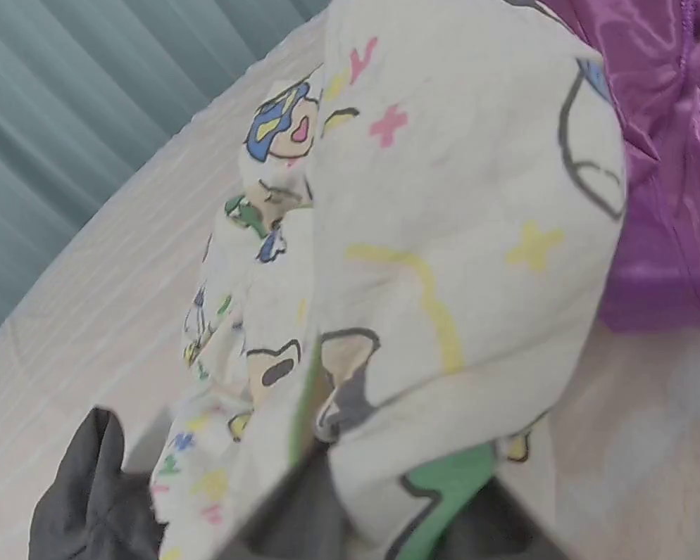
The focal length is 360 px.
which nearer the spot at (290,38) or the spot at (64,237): spot at (290,38)
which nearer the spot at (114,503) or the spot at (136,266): spot at (114,503)
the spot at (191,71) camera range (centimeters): 106
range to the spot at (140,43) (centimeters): 95
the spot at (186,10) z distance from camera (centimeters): 93
